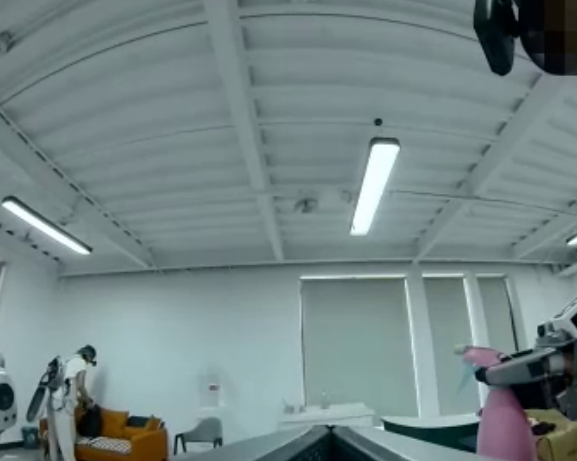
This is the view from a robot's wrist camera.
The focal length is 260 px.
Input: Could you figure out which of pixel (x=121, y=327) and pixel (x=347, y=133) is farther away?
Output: Pixel (x=121, y=327).
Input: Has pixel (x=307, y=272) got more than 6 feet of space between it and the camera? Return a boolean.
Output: true
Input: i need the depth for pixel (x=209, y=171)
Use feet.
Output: I'd say 8.1 feet.
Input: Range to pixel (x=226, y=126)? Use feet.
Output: Maybe 6.7 feet.
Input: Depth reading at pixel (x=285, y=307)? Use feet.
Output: About 11.7 feet.
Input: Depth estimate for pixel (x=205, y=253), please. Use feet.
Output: 12.7 feet.
